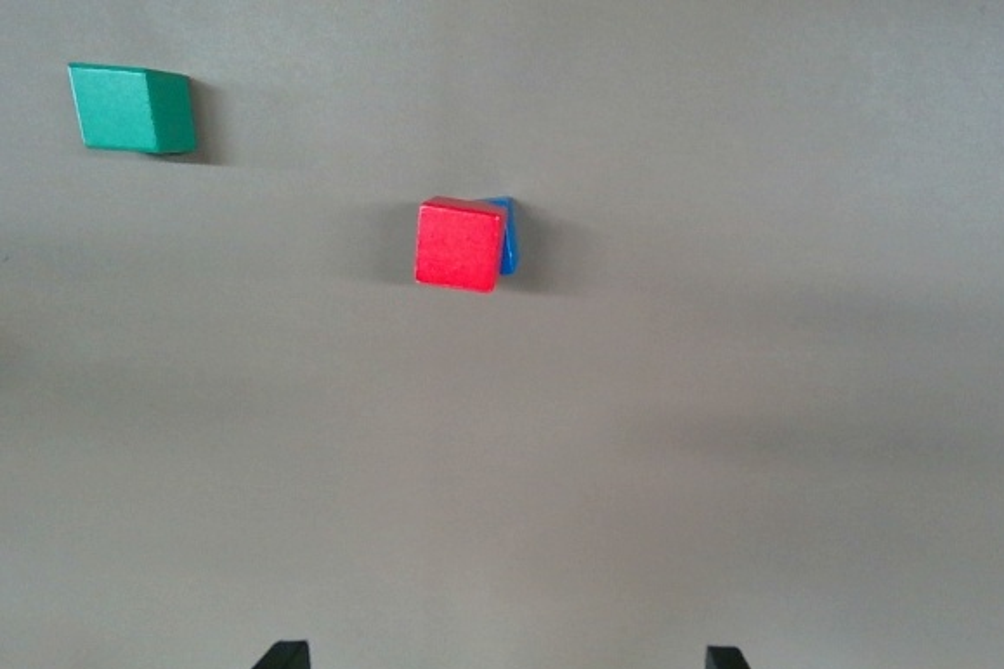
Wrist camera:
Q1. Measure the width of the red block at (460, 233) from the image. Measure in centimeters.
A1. Around 5.2cm across.

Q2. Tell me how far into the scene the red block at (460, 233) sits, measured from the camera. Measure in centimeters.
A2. Estimated at 41.1cm.

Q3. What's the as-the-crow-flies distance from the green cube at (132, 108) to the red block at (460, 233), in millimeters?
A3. 230mm or so.

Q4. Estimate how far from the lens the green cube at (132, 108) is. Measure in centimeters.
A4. 42.6cm, roughly.

